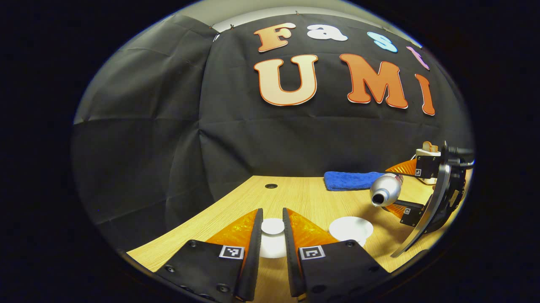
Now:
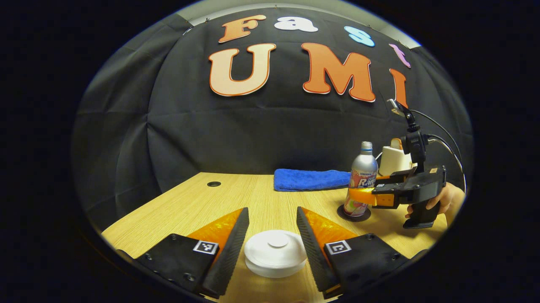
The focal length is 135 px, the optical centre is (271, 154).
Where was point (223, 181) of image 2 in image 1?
[278, 183]
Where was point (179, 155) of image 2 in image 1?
[233, 159]
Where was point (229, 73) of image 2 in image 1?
[279, 83]
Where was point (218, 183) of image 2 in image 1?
[274, 185]
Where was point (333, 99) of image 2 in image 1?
[373, 107]
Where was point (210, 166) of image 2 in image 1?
[264, 169]
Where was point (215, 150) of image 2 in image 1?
[270, 155]
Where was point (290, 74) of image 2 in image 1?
[335, 85]
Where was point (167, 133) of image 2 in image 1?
[220, 139]
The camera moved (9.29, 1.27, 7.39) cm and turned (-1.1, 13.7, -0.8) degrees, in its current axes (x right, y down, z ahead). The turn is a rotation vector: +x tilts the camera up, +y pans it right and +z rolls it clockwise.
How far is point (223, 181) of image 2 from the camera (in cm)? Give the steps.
Same point in image 1: (278, 183)
Lens distortion: too large to triangulate
Depth ≈ 55.4 cm
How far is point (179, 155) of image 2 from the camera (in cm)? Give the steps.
Same point in image 1: (233, 159)
Lens distortion: too large to triangulate
Depth ≈ 56.7 cm
